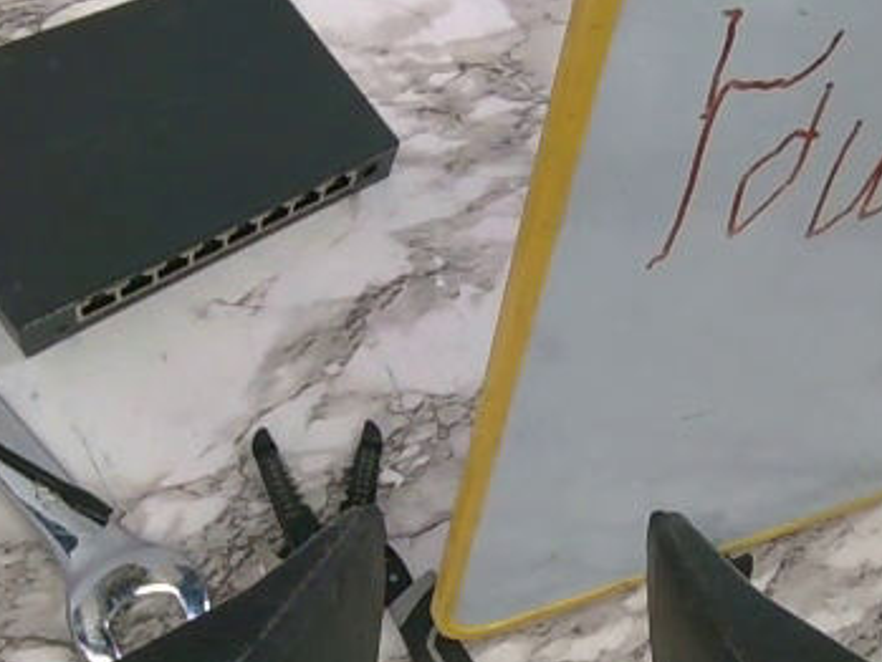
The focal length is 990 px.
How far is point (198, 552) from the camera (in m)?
0.337
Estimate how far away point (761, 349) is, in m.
0.265
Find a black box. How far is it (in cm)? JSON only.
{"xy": [92, 157], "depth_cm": 34.9}
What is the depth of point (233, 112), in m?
0.374
